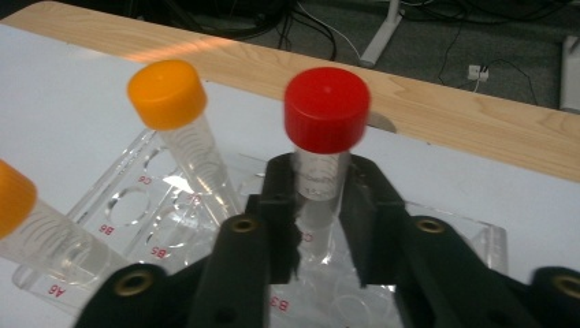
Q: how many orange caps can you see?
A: there are two orange caps.
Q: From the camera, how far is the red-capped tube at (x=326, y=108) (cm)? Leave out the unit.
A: 5.6
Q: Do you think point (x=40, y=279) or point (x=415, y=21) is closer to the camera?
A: point (x=40, y=279)
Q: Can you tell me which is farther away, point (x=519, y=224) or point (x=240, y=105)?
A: point (x=240, y=105)
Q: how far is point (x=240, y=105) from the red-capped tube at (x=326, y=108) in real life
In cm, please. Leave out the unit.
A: 21.2
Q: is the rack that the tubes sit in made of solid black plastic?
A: no, it's clear plastic
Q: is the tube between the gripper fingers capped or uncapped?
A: capped
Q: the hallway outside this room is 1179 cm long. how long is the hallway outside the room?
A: the hallway is 1179 cm long.
